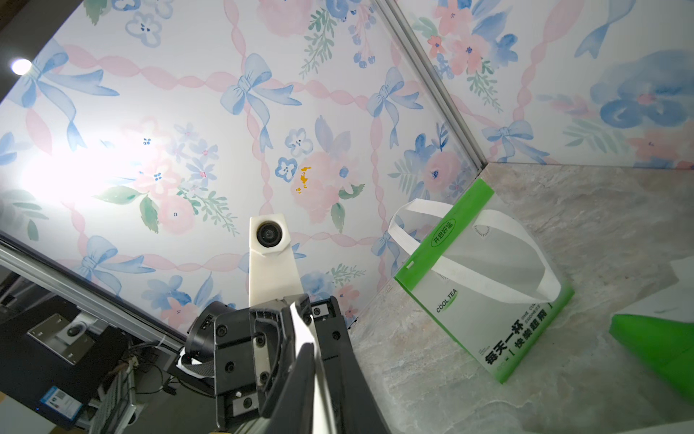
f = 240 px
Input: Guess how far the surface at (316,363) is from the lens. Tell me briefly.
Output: The camera sees the surface at (316,363) at a depth of 9.9 cm.
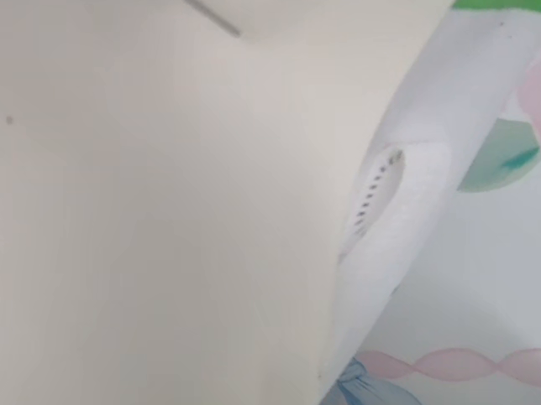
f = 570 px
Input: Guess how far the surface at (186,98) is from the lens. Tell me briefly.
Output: The camera sees the surface at (186,98) at a depth of 8.2 cm.
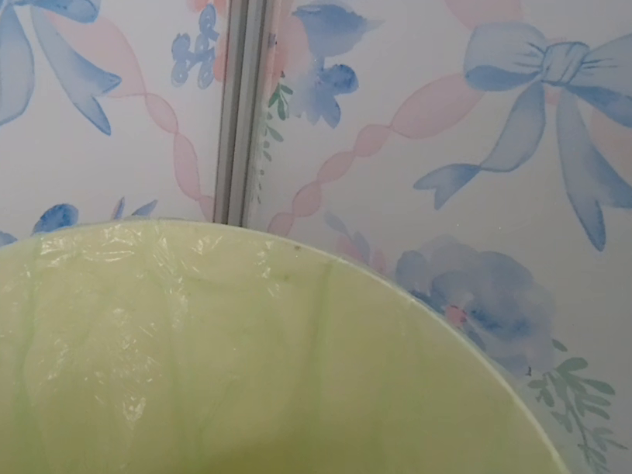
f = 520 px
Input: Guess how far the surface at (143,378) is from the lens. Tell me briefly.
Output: The camera sees the surface at (143,378) at a depth of 28.5 cm.
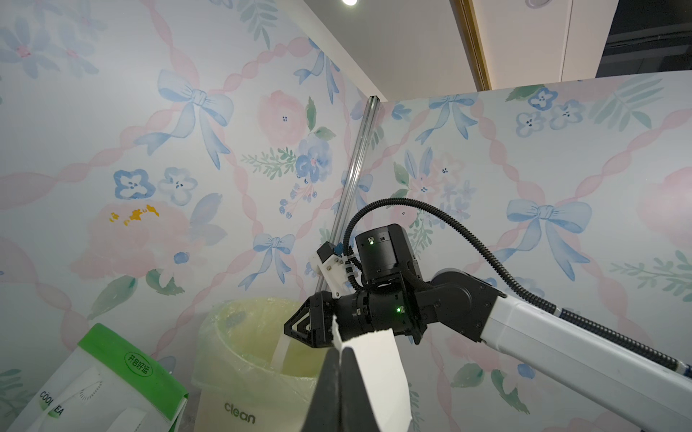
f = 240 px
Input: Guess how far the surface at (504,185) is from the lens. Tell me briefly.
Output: The camera sees the surface at (504,185) at a depth of 60.3 cm.
